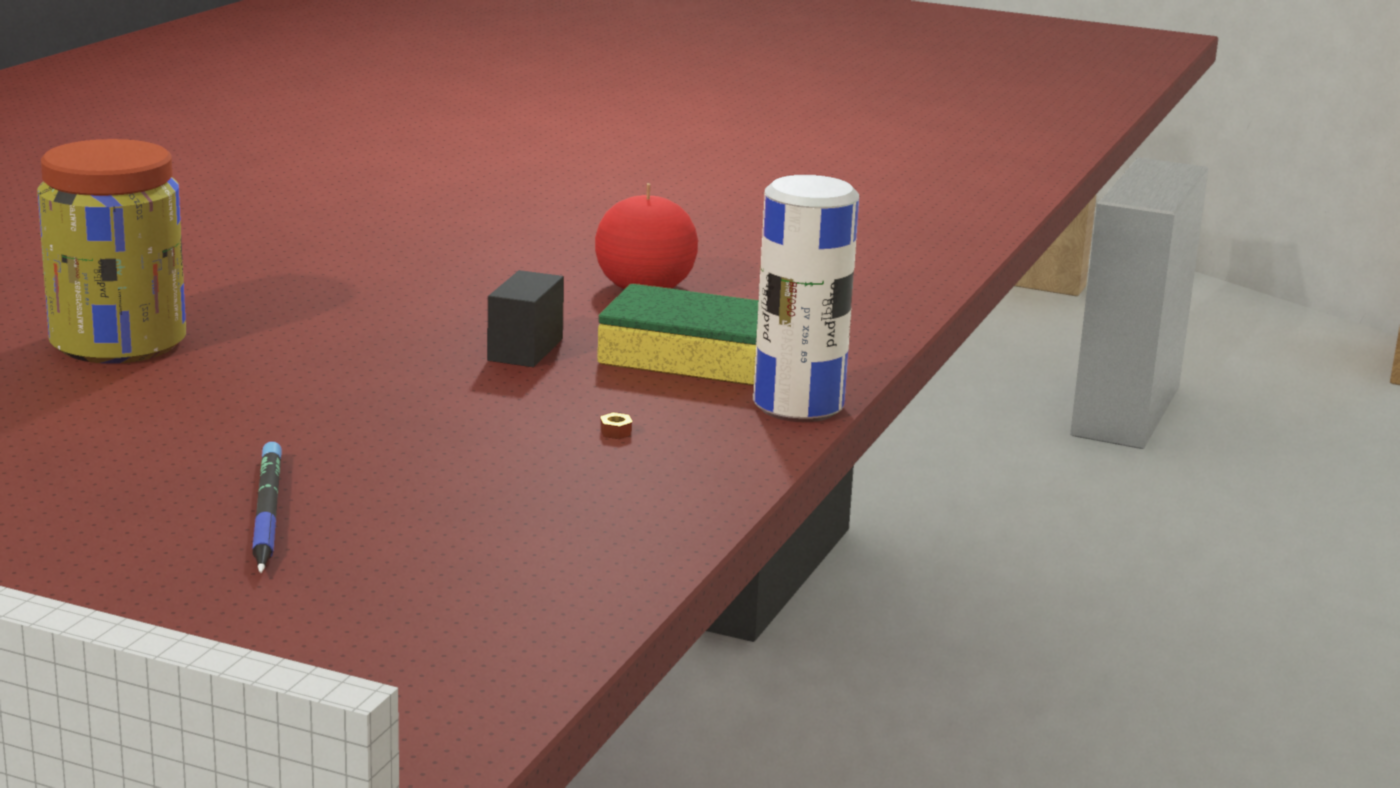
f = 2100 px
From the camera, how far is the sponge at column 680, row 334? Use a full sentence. The sponge at column 680, row 334 sits 1.26 m from the camera.
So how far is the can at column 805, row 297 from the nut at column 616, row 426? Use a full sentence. From the can at column 805, row 297 to the nut at column 616, row 426 it is 0.13 m.
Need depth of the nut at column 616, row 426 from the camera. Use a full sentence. From the viewpoint of this photo, the nut at column 616, row 426 is 1.17 m away.
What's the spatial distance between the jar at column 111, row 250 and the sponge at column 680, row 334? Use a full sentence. From the jar at column 111, row 250 to the sponge at column 680, row 334 it is 0.34 m.
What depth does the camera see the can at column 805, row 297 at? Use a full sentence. Relative to the camera, the can at column 805, row 297 sits at a depth of 1.17 m.
